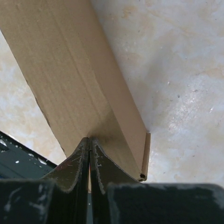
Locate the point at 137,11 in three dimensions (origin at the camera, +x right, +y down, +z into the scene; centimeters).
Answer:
(2.6, -10.4, 21.1)

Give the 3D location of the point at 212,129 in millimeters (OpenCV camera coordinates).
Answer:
(110, 19, 229)

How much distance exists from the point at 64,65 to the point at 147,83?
0.376 ft

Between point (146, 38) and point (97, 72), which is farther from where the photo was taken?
point (146, 38)

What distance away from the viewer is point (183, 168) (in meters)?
0.24

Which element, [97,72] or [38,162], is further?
[38,162]

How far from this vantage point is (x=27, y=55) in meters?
0.14

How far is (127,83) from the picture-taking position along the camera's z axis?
23.0cm

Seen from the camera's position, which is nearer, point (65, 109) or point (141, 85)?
point (65, 109)

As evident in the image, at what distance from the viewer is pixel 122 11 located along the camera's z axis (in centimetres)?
21.3

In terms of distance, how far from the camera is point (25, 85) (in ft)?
0.82

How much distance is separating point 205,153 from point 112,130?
144 millimetres

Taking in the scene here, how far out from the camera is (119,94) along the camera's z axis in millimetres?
176

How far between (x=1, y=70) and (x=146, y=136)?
199 mm

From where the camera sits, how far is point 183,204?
32mm

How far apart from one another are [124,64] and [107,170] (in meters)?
0.16

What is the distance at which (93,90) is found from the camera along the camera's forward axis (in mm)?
140
